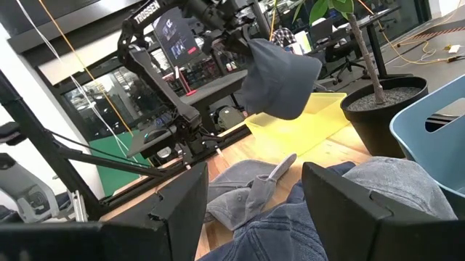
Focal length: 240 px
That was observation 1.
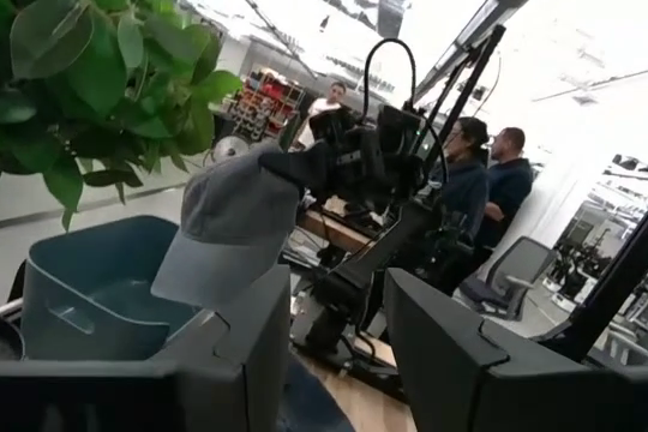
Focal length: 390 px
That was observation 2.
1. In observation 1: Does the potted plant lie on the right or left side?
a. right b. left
a
